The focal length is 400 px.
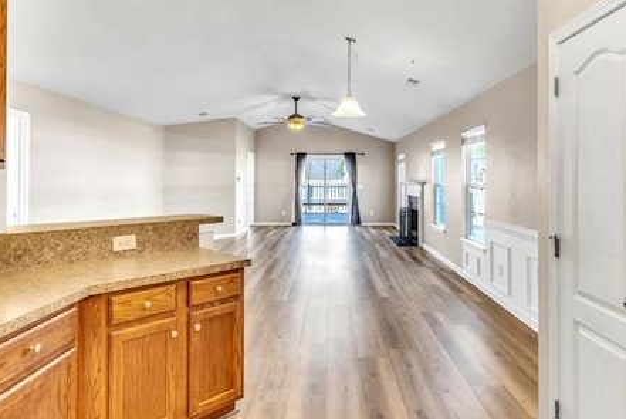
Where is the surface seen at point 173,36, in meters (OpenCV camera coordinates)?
(-1.52, -1.92, 4.41)

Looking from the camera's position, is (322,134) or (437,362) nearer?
(437,362)

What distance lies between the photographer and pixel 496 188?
4439 mm

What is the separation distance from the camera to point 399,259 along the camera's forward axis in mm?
6960

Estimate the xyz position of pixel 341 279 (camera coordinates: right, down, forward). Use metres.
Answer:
(0.40, 0.92, 5.53)

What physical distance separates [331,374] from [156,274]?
148 centimetres

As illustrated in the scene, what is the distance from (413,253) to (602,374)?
591 centimetres

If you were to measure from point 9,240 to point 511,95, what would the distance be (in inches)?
164

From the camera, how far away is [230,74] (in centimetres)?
618

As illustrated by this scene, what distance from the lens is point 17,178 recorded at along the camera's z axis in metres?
5.45

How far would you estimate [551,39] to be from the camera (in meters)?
1.91

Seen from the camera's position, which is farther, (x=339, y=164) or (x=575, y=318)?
(x=339, y=164)

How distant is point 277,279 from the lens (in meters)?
5.53

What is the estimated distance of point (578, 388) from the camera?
71.7 inches

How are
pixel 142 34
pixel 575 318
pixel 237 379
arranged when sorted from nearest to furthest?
pixel 575 318
pixel 237 379
pixel 142 34

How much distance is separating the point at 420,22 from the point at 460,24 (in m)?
0.33

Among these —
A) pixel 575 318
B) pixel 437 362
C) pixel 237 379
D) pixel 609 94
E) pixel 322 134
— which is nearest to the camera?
pixel 609 94

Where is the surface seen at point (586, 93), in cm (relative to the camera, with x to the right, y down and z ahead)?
(120, -51, 167)

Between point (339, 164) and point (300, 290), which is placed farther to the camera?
point (339, 164)

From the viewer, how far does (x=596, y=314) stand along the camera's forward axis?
167 cm

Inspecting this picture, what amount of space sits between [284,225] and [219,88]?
551cm

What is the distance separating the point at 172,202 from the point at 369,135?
18.6ft

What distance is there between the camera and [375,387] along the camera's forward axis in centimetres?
269
